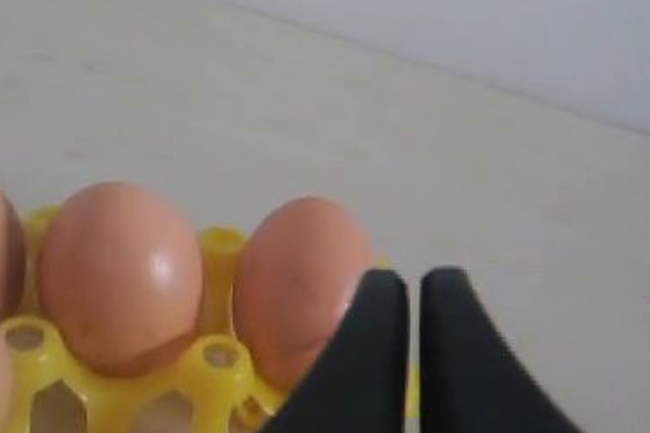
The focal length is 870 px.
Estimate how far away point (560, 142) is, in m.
0.506
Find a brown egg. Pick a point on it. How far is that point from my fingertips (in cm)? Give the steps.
Where the fingertips would meet: pixel (423, 327), depth ≈ 12.0 cm
Brown egg: pixel (119, 283), depth ≈ 22.8 cm
Forward = object depth − fingertip depth = 22.8 − 12.0 = 10.8 cm
Right of the fingertips ≈ -7.9 cm
Down from the fingertips ≈ 1.7 cm
Total distance = √(forward² + right² + down²) = √(10.8² + (-7.9)² + 1.7²) = 13.5 cm
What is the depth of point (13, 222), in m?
0.240
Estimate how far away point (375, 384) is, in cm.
8.7
